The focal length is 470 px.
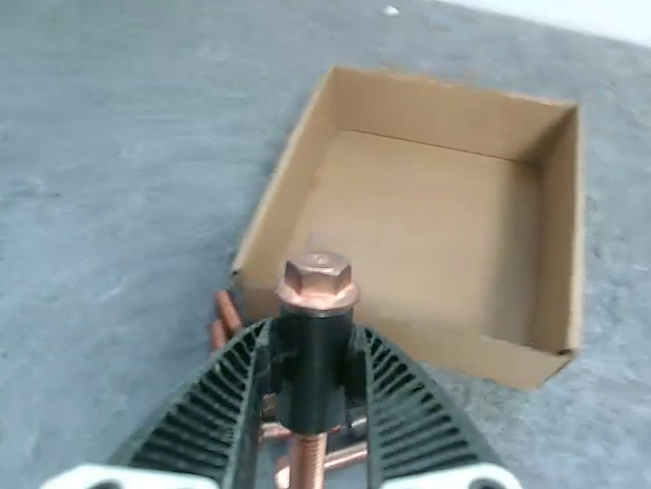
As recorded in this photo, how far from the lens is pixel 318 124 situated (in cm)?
28.5

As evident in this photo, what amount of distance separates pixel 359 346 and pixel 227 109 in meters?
0.276

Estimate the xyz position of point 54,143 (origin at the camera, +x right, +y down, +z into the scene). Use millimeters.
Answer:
(-189, -70, 337)

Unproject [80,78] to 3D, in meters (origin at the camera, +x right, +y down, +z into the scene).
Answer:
(-0.190, -0.129, 0.374)

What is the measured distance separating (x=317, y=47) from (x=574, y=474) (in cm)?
33.6

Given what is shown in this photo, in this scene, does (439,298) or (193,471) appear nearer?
(193,471)

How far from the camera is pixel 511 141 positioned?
0.300 metres

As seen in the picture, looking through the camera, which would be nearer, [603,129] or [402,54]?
[603,129]

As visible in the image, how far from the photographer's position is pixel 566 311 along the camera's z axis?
0.655 feet

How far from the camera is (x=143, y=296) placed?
0.269 meters

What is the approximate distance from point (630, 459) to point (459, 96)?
210 millimetres

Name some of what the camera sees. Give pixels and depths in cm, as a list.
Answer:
- held bolt [316,284]: 11.0 cm
- black sleeve [313,385]: 11.8 cm

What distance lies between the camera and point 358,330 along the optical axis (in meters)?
0.122

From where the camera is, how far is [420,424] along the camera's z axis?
8.8 centimetres

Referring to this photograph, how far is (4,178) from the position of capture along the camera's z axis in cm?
32.1

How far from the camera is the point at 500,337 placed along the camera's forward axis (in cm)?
24.4

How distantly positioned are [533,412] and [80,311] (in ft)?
0.793

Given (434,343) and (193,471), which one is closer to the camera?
(193,471)
